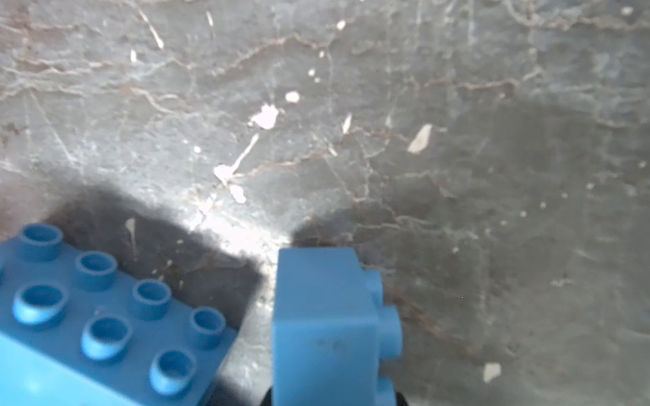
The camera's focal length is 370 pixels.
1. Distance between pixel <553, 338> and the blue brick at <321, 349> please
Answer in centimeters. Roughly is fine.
7
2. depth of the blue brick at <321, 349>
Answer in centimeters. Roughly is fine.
7
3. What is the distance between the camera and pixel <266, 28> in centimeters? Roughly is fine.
8
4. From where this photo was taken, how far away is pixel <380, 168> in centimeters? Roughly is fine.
9
